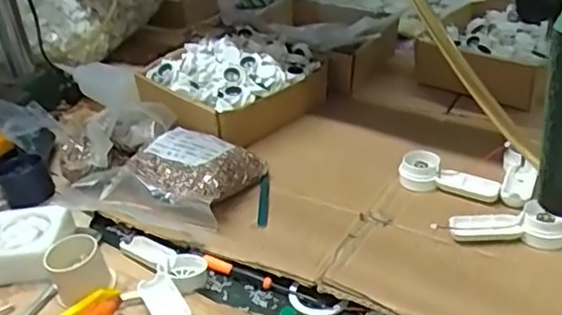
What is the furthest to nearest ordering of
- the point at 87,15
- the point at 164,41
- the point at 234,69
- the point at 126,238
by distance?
the point at 164,41 → the point at 87,15 → the point at 234,69 → the point at 126,238

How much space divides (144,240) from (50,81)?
415 mm

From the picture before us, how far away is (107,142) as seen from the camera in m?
0.657

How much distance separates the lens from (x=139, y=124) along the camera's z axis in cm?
73.1

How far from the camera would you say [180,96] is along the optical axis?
755mm

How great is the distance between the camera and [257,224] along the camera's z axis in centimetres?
63.7

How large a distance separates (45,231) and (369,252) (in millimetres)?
335

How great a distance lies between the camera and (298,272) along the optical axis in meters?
0.566

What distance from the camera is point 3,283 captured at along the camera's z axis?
1.995ft

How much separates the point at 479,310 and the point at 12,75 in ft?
2.446

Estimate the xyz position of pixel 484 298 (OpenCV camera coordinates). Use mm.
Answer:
(179, 124, 527)

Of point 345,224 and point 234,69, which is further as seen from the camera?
point 234,69

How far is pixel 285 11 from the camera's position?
1.079 m

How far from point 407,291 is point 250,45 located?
444 millimetres

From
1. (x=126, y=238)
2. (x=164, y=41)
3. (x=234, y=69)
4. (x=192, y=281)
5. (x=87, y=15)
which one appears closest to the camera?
(x=192, y=281)

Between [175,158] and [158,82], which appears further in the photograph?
[158,82]

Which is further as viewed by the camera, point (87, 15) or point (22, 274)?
point (87, 15)

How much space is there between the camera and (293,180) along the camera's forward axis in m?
0.713

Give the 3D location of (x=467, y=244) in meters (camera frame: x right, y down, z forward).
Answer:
(0.181, 0.085, 0.585)

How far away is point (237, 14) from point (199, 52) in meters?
0.140

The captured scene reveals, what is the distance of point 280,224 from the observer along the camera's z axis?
637 millimetres

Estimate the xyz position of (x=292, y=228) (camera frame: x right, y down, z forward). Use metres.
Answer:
(0.012, 0.074, 0.627)

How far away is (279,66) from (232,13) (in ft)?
0.642
